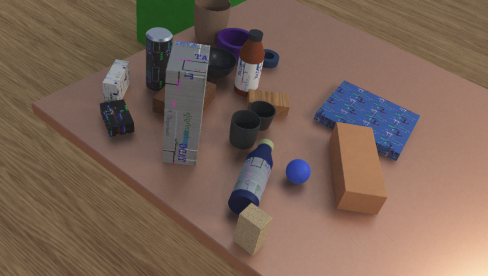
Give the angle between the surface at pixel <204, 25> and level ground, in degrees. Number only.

86

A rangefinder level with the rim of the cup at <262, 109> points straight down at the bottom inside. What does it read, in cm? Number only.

3.5

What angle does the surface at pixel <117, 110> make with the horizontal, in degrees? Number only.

0

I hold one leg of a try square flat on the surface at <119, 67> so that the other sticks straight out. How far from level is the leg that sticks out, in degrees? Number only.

90

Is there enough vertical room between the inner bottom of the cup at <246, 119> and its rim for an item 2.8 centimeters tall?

yes

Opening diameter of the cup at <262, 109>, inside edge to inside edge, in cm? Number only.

5.2

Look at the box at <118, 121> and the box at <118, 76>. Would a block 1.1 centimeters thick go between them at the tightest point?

no

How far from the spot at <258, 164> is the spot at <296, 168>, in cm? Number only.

7.2

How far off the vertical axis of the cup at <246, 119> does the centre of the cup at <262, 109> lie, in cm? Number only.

6.8

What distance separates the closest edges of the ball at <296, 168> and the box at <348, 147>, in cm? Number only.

5.3

